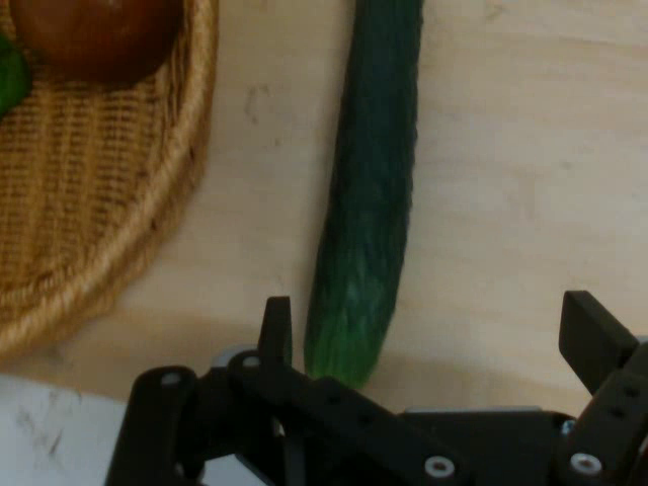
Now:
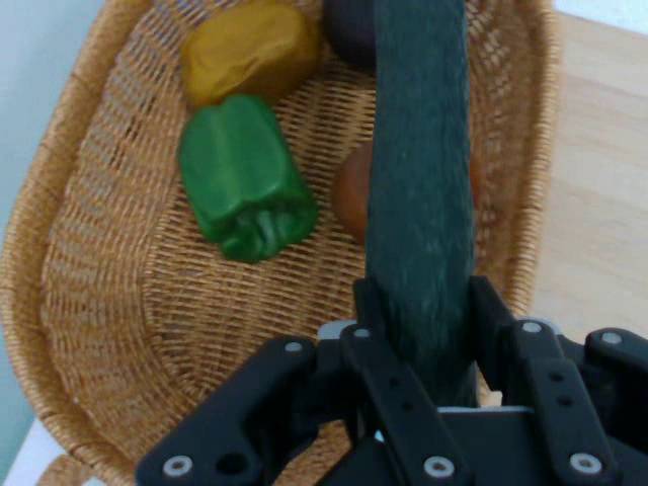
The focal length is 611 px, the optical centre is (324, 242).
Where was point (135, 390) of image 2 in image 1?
out of view
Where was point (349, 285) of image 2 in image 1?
[82, 133]
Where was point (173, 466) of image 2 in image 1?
on the gripper
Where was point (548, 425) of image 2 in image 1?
on the gripper
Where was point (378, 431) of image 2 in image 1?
on the gripper
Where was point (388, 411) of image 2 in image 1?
on the gripper
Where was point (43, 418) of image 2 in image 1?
out of view
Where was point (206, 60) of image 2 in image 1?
out of view
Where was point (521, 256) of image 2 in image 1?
[194, 23]
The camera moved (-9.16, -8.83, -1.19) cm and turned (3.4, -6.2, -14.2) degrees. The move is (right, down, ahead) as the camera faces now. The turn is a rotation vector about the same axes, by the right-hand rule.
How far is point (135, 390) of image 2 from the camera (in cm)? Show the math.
Same point in image 1: out of view, so can't triangulate
Estimated depth ~ 33.3 cm
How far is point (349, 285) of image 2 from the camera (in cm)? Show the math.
Same point in image 1: (82, 133)
Lens distortion: small
Corrected for the turn = (82, 133) rotated by (-3.4, 6.2, 14.2) degrees = (185, 127)
Shift in x = 185 - 349 = -164 px
Pixels from centre = 185 - 324 = -139 px
Depth = (focal length * move right - pixels from centre * move ahead) / shift = (611 * (-9.16) - (-139) * (-1.19)) / (-164) = (-5596.76 - 165.41) / (-164) = -5762.17 / (-164) = 35.1 cm
